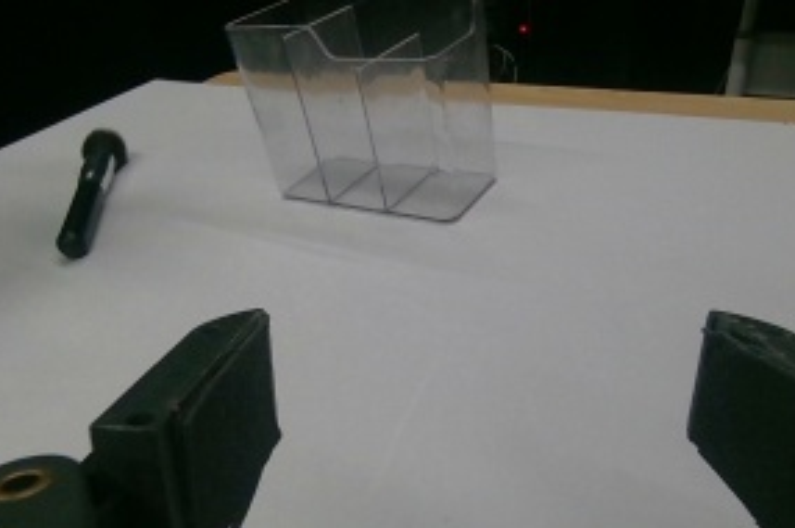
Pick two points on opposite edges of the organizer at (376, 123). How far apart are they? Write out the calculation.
Physical span ≈ 13.0 cm
Opposite edges: (257, 111), (490, 111)
Apparent span = 490 − 257 = 233 px
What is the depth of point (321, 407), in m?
0.23
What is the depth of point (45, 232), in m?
0.39
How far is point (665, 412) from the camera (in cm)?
20.8
